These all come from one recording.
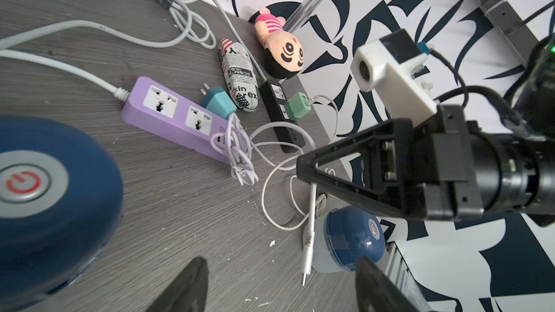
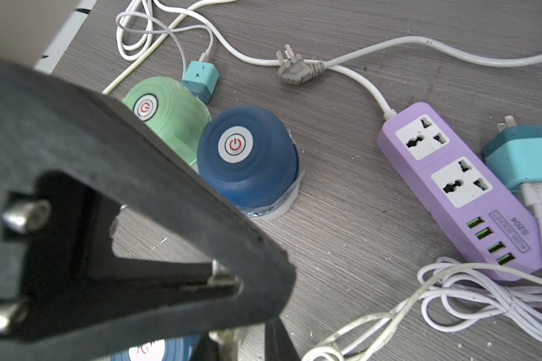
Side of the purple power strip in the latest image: right.
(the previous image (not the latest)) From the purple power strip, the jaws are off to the right as seen in the photo.
